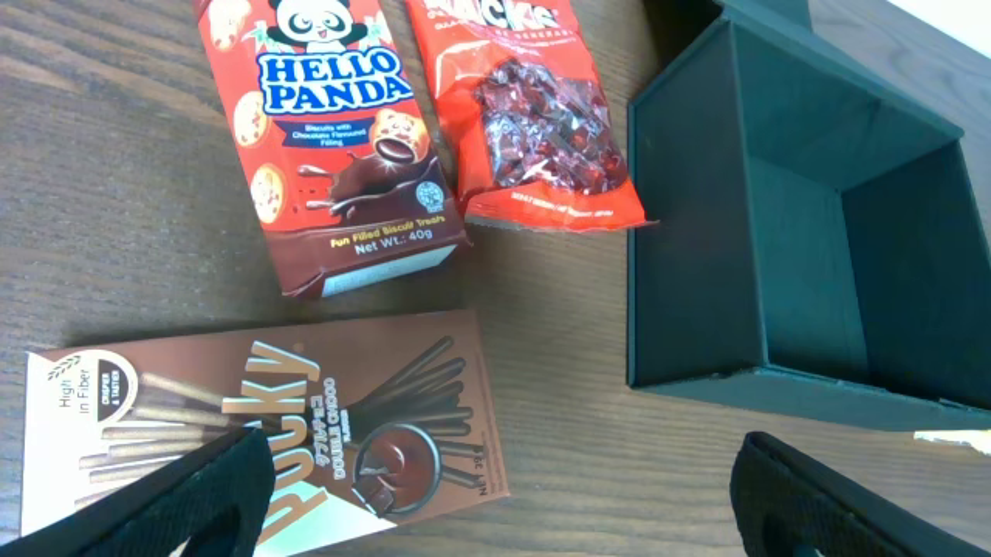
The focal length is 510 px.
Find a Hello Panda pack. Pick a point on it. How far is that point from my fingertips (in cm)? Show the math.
Where the fingertips would meet: at (494, 456), depth ≈ 9.5 cm
Hello Panda pack: at (352, 198), depth ≈ 18.7 cm
Ahead = object depth - fingertip depth = 18.7 - 9.5 = 9.2 cm
Right of the fingertips ≈ -5.4 cm
Down from the fingertips ≈ -6.4 cm
Distance = √(ahead² + right² + down²) = √(9.2² + (-5.4)² + (-6.4)²) = 12.4 cm
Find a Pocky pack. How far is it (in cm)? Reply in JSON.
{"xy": [363, 392], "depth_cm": 18.5}
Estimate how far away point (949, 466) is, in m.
0.348
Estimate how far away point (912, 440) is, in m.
0.340
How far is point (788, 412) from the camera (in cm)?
28.1
